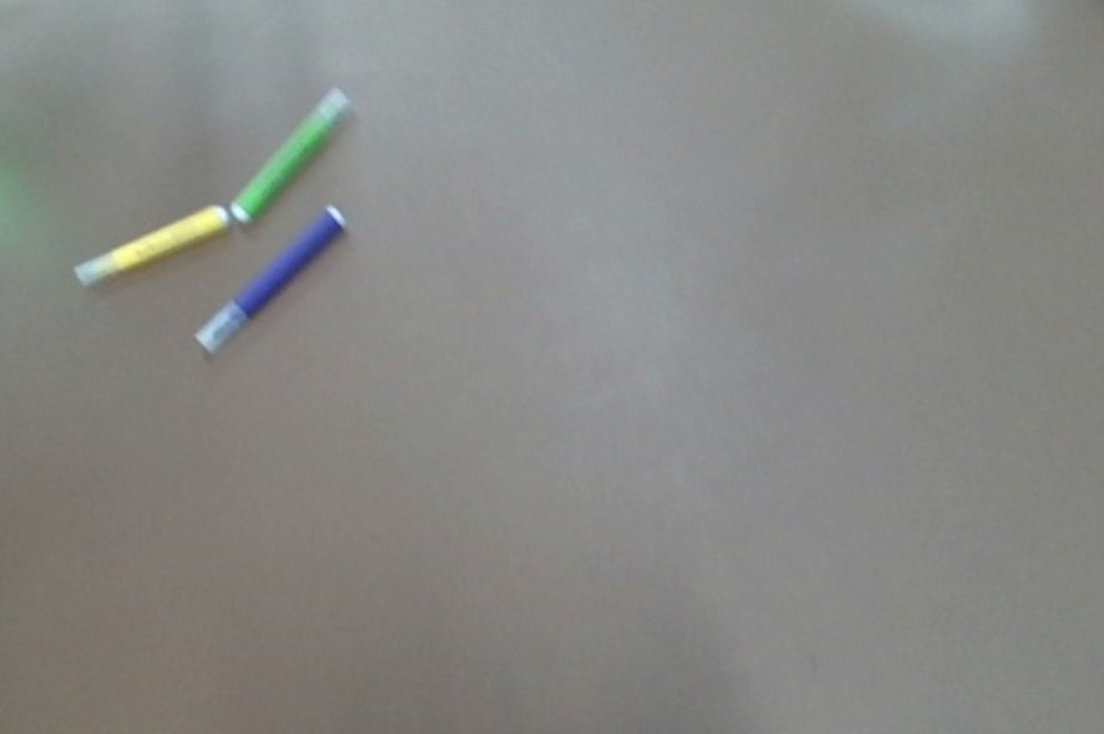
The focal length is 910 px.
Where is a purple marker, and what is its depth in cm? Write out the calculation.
Location: (263, 288)
Opposite edges: (202, 347), (340, 214)
Size in pixels = √((340 − 202)² + (347 − 214)²) = 192 px
Real size ≈ 13.2 cm
Distance = focal length × real size / size in pixels = 910 × 13.2 / 192 = 62.6 cm
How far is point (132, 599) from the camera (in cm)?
52.6
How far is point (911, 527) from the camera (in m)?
0.388
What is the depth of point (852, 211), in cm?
48.5
